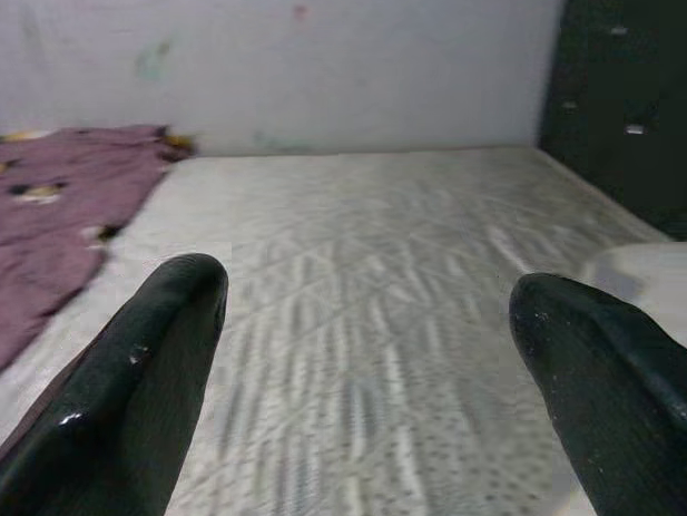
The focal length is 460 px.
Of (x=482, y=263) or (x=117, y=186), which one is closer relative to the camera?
(x=482, y=263)

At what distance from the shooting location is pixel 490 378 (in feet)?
1.90

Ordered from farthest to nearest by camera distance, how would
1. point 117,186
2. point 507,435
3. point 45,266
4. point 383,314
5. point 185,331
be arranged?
point 117,186 > point 45,266 > point 383,314 > point 507,435 > point 185,331

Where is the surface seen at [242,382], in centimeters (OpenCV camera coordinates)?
(-12.8, 15.8, 57.4)

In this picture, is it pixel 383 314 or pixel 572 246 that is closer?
pixel 383 314

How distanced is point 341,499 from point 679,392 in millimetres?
441

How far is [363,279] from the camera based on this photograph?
0.77m

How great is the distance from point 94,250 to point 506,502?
0.78 metres

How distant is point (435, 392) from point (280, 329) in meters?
0.24

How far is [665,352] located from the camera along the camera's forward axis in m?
0.06

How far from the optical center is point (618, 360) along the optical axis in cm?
6.6

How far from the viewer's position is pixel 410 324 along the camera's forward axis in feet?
2.20

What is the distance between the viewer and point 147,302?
0.249ft

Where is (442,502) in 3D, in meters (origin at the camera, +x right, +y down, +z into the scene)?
(0.095, 0.235, 0.436)

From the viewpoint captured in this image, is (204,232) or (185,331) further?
(204,232)

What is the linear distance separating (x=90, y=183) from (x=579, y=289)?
1.24 metres

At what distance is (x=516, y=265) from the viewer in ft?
2.66

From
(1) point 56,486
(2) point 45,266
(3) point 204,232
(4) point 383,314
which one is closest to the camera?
(1) point 56,486

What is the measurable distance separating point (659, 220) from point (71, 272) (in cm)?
109.9

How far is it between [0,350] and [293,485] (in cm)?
45.5

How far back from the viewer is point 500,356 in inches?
24.12

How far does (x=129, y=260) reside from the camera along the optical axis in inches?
33.18

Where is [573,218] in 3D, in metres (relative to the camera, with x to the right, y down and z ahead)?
(0.486, -0.082, 0.960)
